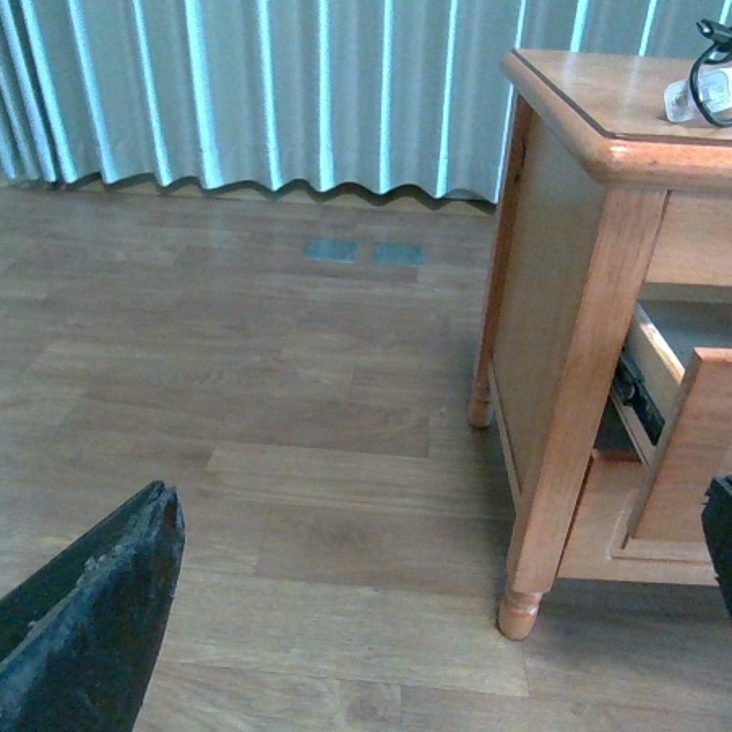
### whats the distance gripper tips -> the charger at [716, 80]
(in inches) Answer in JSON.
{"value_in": 15.7}

